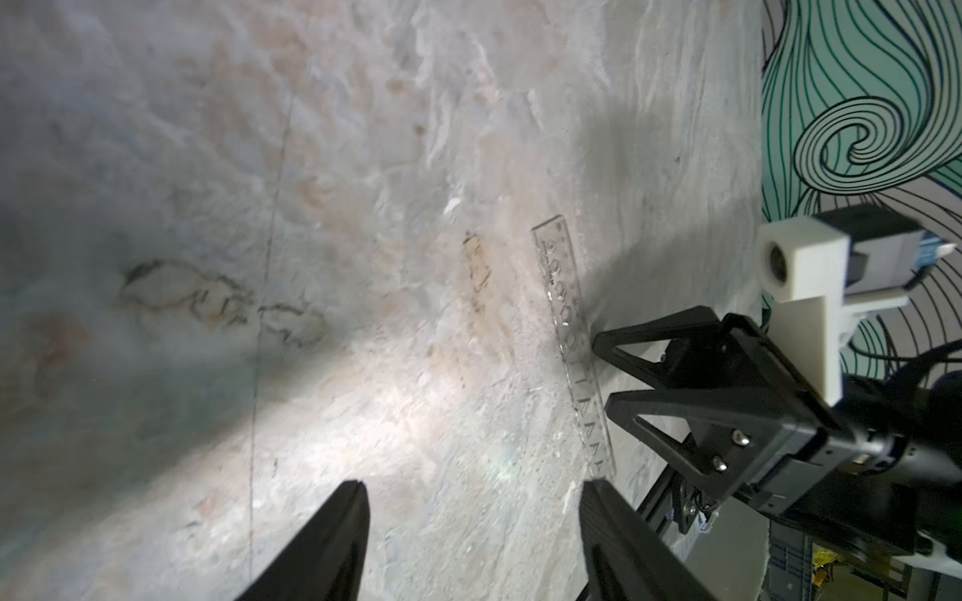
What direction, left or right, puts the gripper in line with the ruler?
Right.

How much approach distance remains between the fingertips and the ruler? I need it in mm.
Roughly 143mm.

